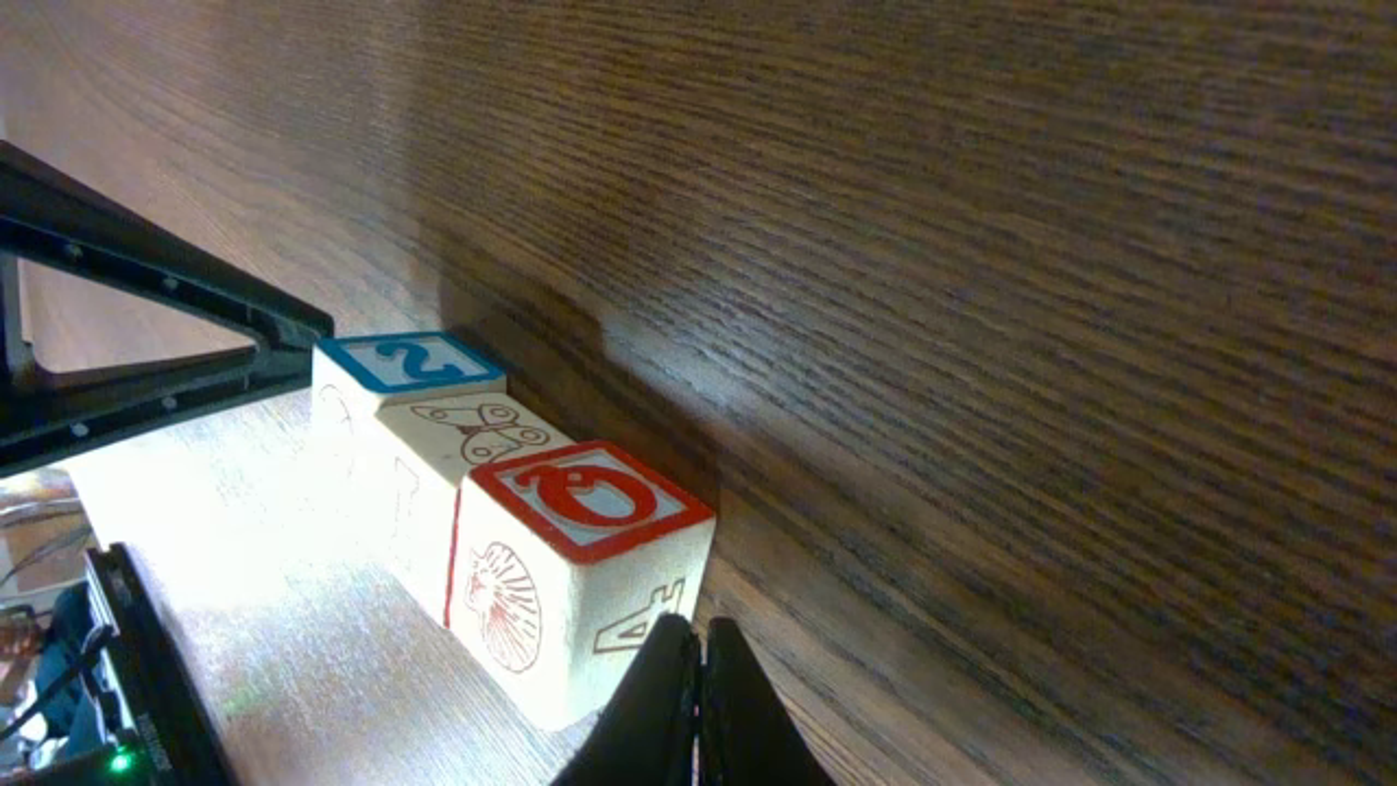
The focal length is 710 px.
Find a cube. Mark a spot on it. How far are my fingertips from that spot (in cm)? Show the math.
Where the fingertips would meet: pixel (690, 650), depth ~ 9.5 cm
Cube: pixel (583, 536), depth ~ 10.3 cm
Ahead = object depth - fingertip depth = 10.3 - 9.5 = 0.8 cm
Right of the fingertips ~ -1.5 cm
Down from the fingertips ~ -1.4 cm
Distance = sqrt(ahead**2 + right**2 + down**2) = sqrt(0.8**2 + (-1.5)**2 + (-1.4)**2) = 2.2 cm
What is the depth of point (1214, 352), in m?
0.069
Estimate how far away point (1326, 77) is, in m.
0.062
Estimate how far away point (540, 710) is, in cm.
10.5
